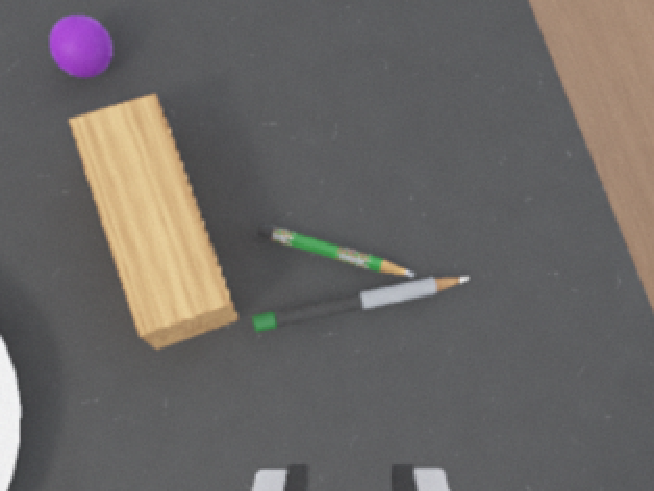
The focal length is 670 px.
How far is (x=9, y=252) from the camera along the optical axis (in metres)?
0.45

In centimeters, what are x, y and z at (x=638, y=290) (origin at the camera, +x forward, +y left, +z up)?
(45.3, -21.5, -3.1)

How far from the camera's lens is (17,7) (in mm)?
504

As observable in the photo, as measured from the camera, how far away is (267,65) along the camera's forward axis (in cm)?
49.7

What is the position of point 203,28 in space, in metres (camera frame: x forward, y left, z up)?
(0.505, 0.090, 0.158)

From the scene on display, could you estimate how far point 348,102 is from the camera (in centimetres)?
49.0

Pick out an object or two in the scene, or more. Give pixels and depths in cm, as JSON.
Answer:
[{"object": "pen", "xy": [350, 302], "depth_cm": 43.2}, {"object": "pencil", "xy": [328, 248], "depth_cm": 44.5}, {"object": "ball", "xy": [80, 46], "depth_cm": 45.5}, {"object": "block", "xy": [153, 221], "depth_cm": 40.6}]

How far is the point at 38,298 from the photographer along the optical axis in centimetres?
43.7

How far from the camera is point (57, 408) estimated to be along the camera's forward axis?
0.41 m

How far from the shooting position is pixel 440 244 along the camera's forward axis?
18.04 inches

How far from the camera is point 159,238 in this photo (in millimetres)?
403
